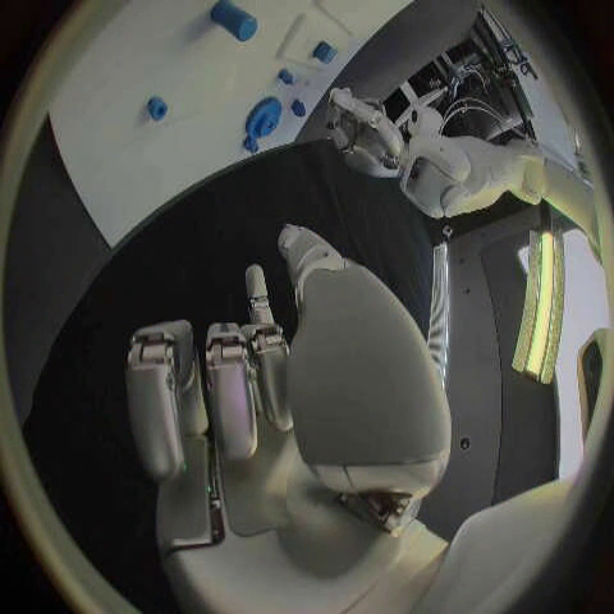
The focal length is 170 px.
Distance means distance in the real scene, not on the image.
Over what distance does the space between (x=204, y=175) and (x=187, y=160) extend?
2.11 inches

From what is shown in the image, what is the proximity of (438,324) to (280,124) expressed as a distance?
188.7cm

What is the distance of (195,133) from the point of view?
13.1 cm

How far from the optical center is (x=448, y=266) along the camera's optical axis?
1.778m

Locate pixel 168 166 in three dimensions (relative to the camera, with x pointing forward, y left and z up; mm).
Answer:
(134, 153, 128)

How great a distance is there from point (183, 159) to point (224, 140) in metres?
0.063

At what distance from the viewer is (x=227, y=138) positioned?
0.179m

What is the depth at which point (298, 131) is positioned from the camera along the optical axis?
0.300m

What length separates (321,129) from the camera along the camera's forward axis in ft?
1.209

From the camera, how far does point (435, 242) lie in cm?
215.3

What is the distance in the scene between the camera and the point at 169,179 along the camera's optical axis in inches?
5.95

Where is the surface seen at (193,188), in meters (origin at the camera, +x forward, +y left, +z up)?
(0.206, 0.165, 0.144)

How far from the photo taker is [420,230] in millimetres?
1824

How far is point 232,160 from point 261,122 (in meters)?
0.076

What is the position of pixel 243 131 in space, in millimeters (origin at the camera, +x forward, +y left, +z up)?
(190, 85, 203)

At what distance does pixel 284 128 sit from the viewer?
0.849 ft
